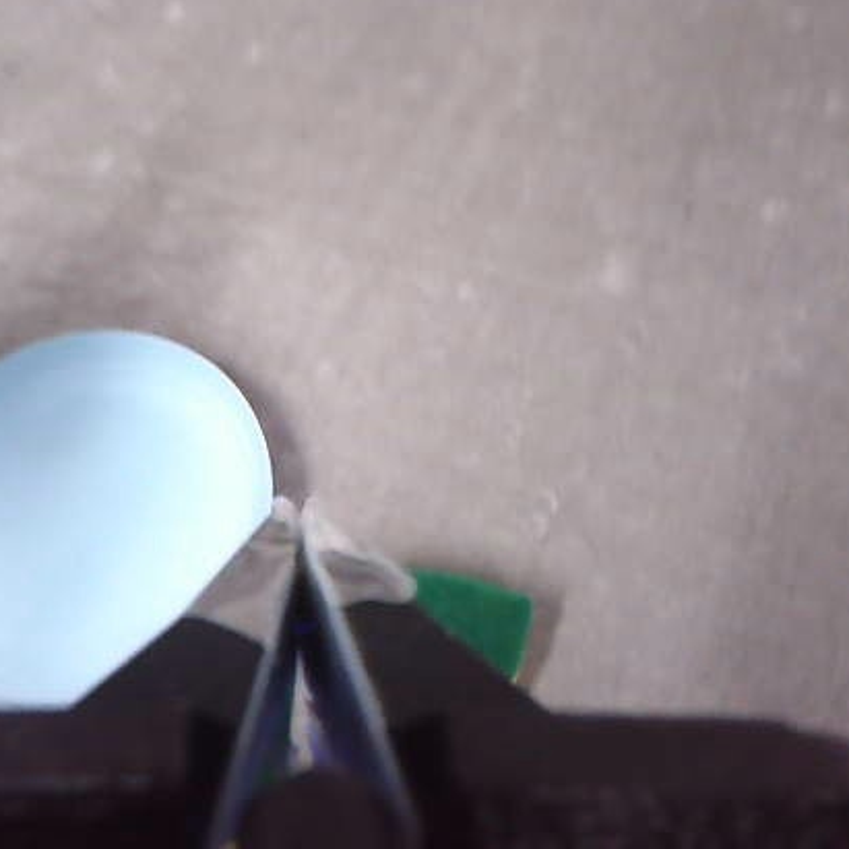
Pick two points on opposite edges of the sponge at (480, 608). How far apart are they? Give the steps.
Real span ≈ 4.7 cm
Edge pixels: (428, 568), (528, 645)
Span in the image = √((528 - 428)² + (645 - 568)²) = 126 px
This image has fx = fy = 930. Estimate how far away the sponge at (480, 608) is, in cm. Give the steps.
Distance from the camera = focal length × real span / span in the image = 930 × 4.7 / 126 = 34.7 cm
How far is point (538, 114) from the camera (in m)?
0.551
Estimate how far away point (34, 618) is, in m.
0.427
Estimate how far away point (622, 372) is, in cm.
44.8
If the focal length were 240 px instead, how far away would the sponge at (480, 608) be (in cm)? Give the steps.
Distance from the camera = focal length × real span / span in the image = 240 × 4.7 / 126 = 9.0 cm
